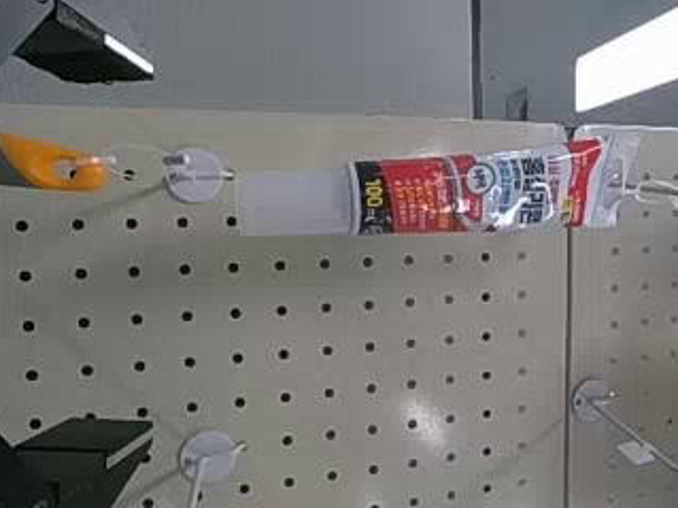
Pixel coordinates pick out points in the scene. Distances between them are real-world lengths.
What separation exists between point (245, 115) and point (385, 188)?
14.7cm

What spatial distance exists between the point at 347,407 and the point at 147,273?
0.506 feet

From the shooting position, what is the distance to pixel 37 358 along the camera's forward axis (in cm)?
28.2

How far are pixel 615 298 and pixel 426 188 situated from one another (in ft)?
0.815

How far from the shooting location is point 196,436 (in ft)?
0.971

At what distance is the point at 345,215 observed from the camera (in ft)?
0.627

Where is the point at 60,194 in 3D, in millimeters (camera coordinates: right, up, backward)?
(-160, 34, -280)

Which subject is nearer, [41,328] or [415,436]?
[41,328]

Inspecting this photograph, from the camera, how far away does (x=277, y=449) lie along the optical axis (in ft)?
1.004

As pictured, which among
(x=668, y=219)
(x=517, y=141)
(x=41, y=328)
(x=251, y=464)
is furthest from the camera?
(x=668, y=219)

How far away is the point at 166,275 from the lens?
291 millimetres

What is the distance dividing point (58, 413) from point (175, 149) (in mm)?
172

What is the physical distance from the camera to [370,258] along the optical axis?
312 millimetres

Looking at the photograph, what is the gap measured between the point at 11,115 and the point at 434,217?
0.247 meters

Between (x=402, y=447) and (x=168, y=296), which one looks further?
(x=402, y=447)

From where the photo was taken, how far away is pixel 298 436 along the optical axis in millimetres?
308

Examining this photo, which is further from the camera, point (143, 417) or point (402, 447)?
point (402, 447)

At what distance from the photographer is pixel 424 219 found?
0.629 feet

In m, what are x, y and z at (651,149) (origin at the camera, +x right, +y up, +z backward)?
(0.248, 0.083, -0.346)

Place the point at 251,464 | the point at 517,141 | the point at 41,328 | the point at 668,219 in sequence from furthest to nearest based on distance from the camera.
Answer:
the point at 668,219
the point at 517,141
the point at 251,464
the point at 41,328

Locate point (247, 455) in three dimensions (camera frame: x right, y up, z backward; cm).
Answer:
(-5.9, -13.2, -30.3)

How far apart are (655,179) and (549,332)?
0.498ft

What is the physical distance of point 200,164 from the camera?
0.932 feet
